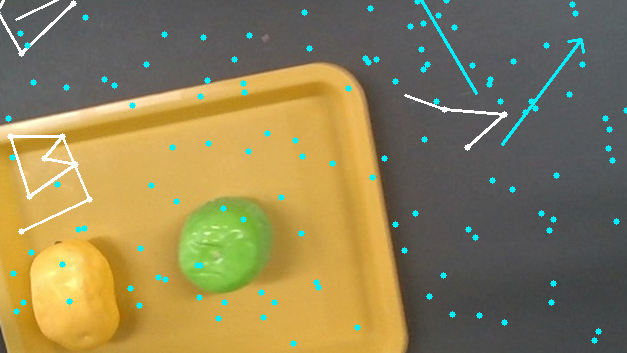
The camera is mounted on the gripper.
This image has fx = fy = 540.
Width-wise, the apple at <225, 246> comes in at 6.8 centimeters.
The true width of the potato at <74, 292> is 5.9 centimeters.
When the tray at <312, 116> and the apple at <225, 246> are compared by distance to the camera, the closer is the apple.
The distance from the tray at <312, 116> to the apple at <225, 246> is 13.1 centimeters.
